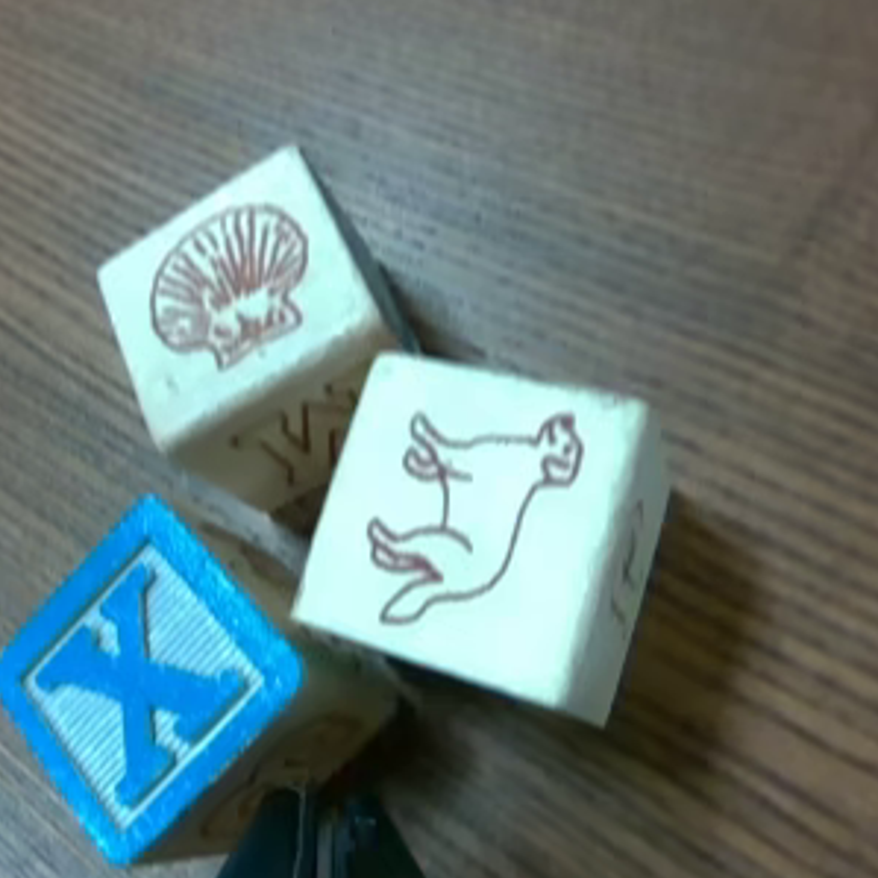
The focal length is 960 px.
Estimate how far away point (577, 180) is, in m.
0.132
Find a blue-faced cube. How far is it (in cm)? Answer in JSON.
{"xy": [186, 712], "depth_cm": 9.8}
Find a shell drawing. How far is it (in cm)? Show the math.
Pixel: (230, 271)
Opposite edges: (157, 328), (304, 241)
Size in the image = √((304 - 157)² + (328 - 241)²) = 171 px
True size ≈ 2.0 cm
Distance = focal length · true size / size in the image = 960 · 2.0 / 171 = 11.2 cm
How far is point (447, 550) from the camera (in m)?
0.093
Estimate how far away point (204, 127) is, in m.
0.162
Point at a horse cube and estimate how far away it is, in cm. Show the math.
Pixel: (480, 562)
Opposite edges: (445, 671), (540, 386)
Size in the image = √((540 - 445)² + (671 - 386)²) = 300 px
True size ≈ 2.9 cm
Distance = focal length · true size / size in the image = 960 · 2.9 / 300 = 9.3 cm
